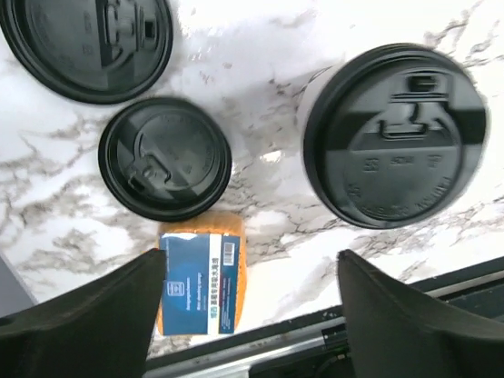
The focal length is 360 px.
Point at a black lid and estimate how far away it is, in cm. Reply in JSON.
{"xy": [96, 45], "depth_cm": 21.8}
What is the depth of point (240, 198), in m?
0.294
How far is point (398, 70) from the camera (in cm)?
14.7
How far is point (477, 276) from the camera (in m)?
0.363
